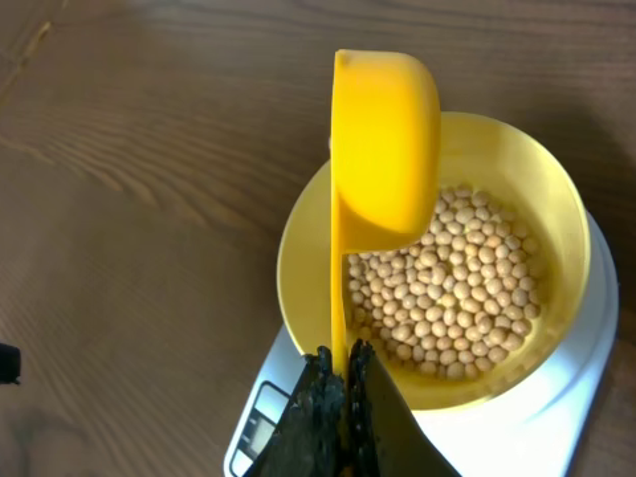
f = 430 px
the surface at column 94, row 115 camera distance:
517 mm
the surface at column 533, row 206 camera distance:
170 mm
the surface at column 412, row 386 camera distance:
173 mm
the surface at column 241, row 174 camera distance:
354 mm
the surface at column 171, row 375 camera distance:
310 mm
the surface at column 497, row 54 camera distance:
276 mm
